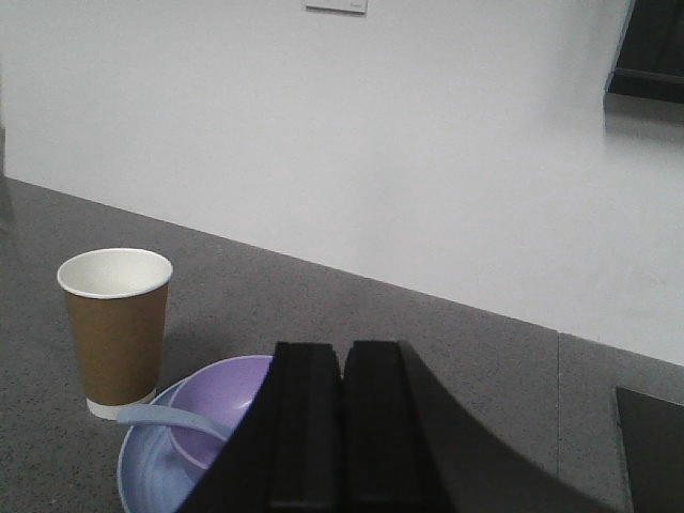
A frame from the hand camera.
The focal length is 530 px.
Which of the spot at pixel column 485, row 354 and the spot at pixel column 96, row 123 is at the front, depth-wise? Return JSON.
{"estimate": "spot at pixel column 485, row 354"}
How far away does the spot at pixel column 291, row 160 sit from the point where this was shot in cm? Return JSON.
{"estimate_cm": 77.9}
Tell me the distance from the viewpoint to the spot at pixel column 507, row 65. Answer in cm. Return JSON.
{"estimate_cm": 63.8}
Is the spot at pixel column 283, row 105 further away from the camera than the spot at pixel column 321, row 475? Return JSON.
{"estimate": true}
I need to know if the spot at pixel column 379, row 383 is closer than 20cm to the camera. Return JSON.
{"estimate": true}
